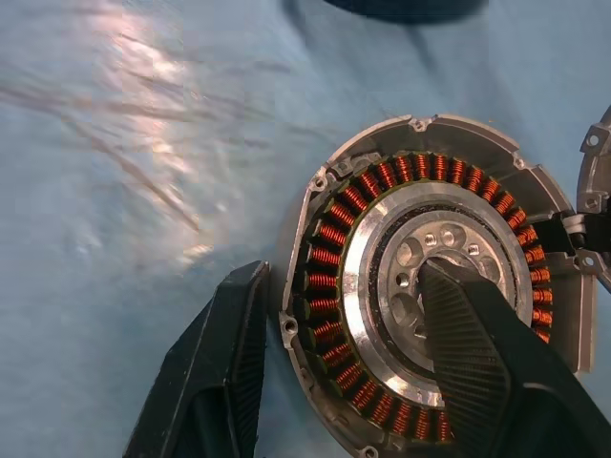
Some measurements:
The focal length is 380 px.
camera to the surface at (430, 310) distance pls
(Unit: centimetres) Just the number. 9.8
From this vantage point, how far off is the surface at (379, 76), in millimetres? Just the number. 150
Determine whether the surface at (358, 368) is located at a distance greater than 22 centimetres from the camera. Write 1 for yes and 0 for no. 0
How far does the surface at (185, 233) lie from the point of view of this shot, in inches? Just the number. 4.5
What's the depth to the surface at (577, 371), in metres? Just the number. 0.111
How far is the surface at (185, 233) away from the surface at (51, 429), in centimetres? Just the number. 6.0
